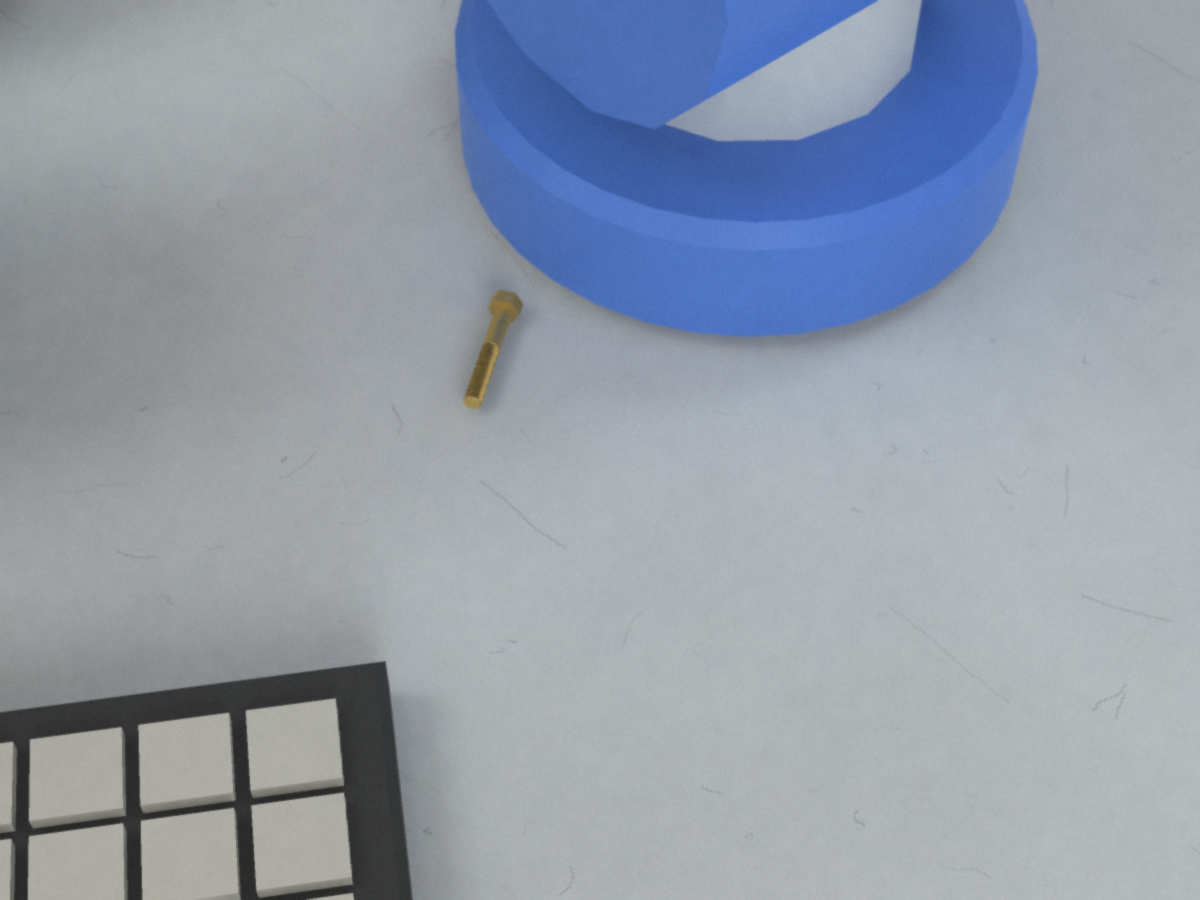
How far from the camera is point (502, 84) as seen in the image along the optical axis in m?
0.43

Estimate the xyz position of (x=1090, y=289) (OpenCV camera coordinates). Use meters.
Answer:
(0.108, -0.035, 0.445)

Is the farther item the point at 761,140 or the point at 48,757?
the point at 761,140

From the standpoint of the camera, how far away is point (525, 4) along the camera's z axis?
0.41m

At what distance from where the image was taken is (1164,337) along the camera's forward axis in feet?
1.43

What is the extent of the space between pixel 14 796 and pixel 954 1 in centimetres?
26.1

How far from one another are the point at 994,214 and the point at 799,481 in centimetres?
8.1

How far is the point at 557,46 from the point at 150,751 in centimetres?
16.0

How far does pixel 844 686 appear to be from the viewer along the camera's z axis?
384 millimetres

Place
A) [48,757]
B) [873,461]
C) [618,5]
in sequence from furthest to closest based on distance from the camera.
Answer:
[873,461] → [618,5] → [48,757]

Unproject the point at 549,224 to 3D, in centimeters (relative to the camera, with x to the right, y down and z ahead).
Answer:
(-1.1, -4.8, 42.7)

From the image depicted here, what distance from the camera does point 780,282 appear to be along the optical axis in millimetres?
418

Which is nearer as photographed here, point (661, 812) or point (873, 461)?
point (661, 812)

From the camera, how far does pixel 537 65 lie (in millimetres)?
436

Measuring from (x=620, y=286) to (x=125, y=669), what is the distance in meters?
0.13

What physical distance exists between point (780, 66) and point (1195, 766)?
0.16 meters

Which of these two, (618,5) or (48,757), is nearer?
(48,757)

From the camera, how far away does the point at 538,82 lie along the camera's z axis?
0.43 metres

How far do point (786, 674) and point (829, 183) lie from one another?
4.05 inches

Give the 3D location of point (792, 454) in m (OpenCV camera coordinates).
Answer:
(0.040, 0.001, 0.417)

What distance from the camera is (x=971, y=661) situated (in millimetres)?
387

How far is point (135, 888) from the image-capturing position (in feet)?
1.13

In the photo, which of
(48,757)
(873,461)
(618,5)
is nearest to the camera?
(48,757)
